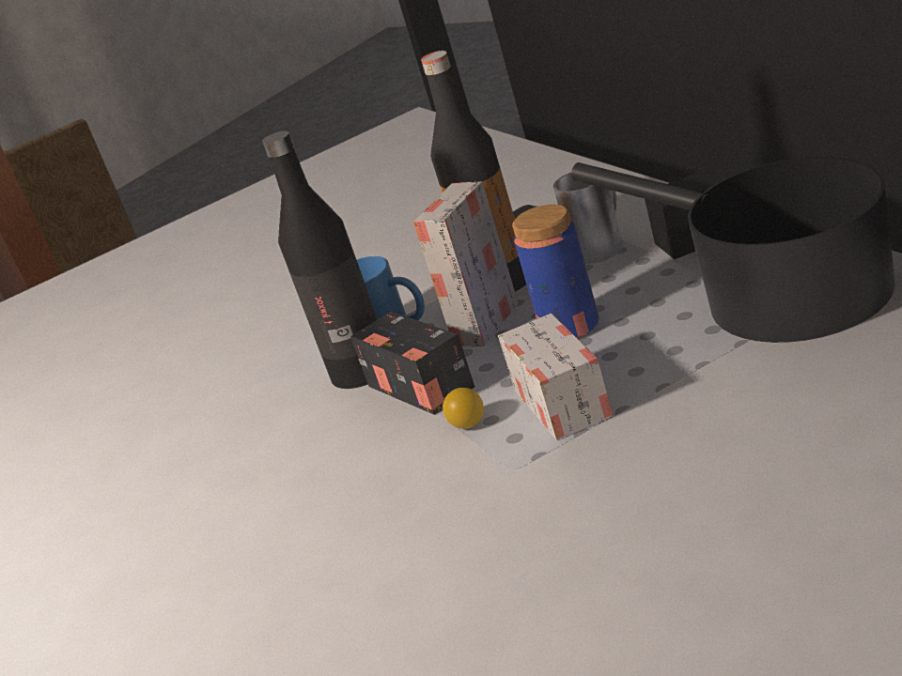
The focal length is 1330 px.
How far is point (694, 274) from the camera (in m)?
1.535
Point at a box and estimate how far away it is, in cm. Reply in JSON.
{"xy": [555, 376], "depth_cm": 128.6}
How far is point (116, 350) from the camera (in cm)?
181.4
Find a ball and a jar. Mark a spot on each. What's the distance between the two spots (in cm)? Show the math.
Ball: at (463, 407), depth ≈ 135.7 cm
Jar: at (555, 268), depth ≈ 143.3 cm
Offset across the image ≈ 17.8 cm
Depth offset = 143.3 - 135.7 = 7.6 cm
Straight-line distance = √(offset across the image² + depth offset²) = √(17.8² + 7.6²) = 19.4 cm
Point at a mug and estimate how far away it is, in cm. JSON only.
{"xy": [591, 217], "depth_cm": 160.4}
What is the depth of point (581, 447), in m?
1.295
